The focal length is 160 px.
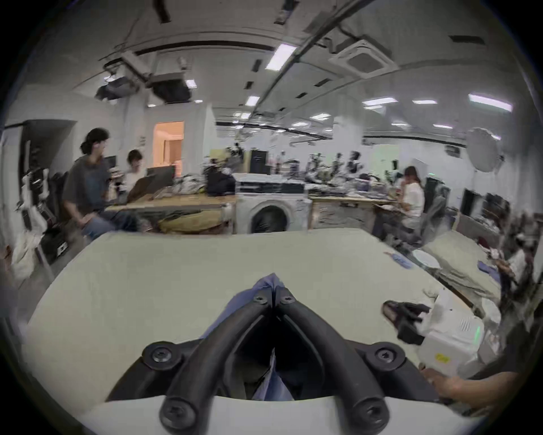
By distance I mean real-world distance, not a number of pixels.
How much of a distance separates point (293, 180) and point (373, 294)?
3.496 ft

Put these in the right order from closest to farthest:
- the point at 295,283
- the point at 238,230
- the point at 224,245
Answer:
the point at 295,283
the point at 224,245
the point at 238,230

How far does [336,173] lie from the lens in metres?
5.205

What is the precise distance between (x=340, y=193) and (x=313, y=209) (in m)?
0.331

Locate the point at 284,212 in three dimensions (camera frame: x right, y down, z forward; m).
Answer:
(0.112, -0.048, 1.397)

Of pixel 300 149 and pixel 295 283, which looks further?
pixel 300 149

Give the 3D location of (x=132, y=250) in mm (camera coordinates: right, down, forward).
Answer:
(-754, 175, 647)

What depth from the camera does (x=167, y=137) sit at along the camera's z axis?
4.849m

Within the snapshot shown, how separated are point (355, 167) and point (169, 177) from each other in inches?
163.13

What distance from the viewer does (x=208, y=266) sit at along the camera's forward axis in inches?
25.71

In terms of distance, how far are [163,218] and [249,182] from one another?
1.007 metres

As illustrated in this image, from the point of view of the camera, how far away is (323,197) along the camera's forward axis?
1.406 metres

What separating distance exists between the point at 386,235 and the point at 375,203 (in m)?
0.642

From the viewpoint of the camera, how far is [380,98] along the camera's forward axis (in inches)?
125.58

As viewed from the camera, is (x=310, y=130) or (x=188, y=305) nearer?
(x=188, y=305)

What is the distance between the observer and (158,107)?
153.88 inches

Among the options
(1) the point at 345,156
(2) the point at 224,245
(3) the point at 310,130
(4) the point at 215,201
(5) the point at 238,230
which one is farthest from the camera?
(3) the point at 310,130

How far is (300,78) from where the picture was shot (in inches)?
215.80

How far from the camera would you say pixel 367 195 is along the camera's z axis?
1.774m

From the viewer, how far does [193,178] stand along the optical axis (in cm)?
112.6

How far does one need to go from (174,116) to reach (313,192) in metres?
5.860

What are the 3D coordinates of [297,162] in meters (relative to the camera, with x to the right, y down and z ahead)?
(0.217, -0.478, 1.320)

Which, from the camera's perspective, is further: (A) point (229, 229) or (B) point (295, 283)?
(A) point (229, 229)
